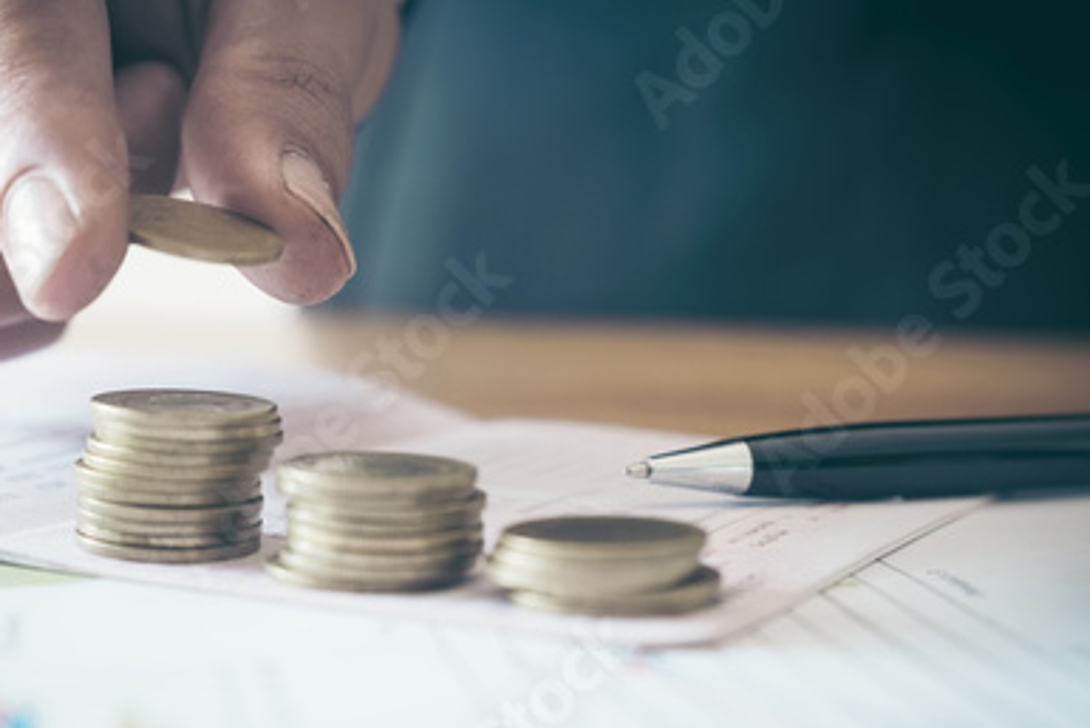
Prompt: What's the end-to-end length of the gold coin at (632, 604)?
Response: 2.5 cm, roughly.

